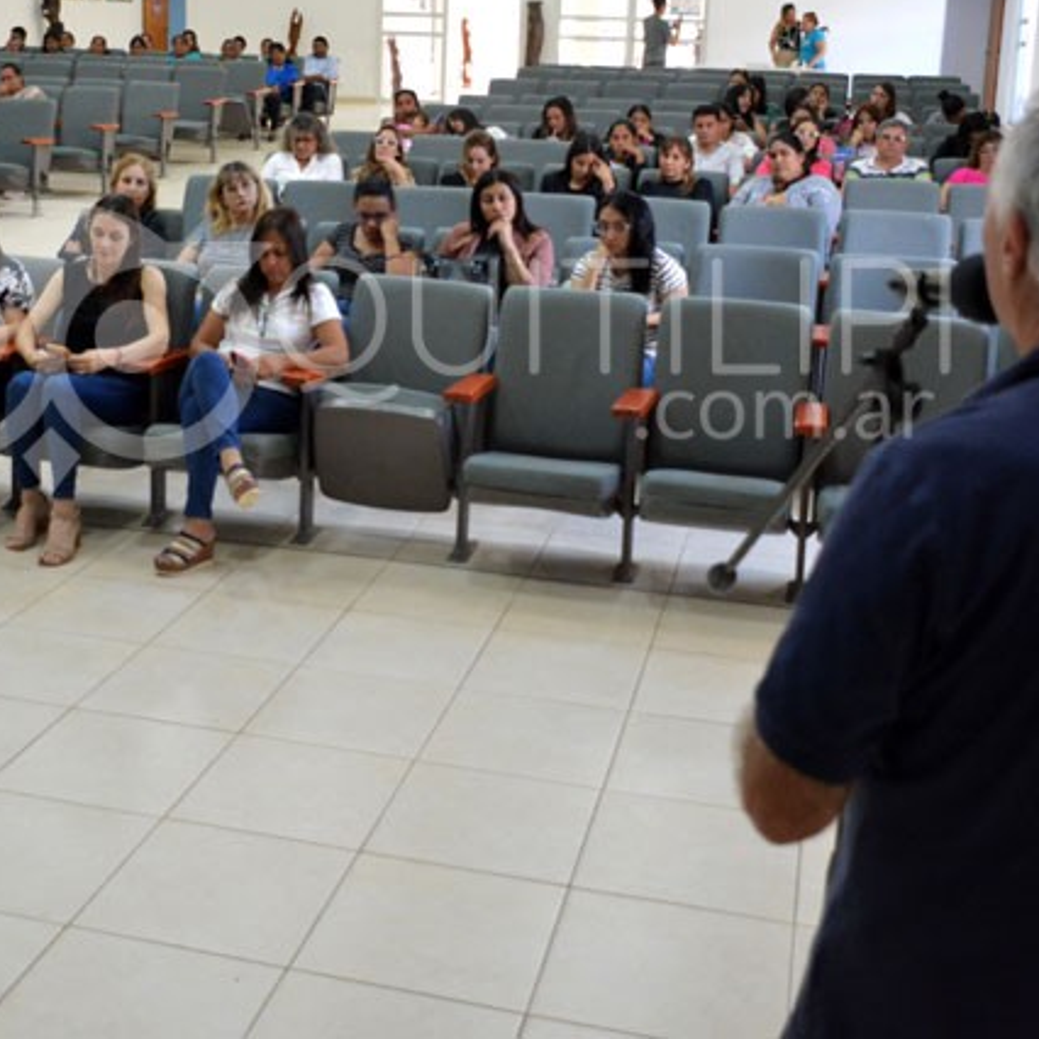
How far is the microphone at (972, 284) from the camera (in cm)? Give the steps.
Edge pixels: (968, 255), (981, 324)
Real size across the line of sight ≈ 6.1 cm
Size in pixels = √((981 − 968)² + (324 − 255)²) = 70 px
Focal length ≈ 1560 px
Distance = focal length × real size ÷ size in pixels = 1560 × 6.1 ÷ 70 = 135.9 cm
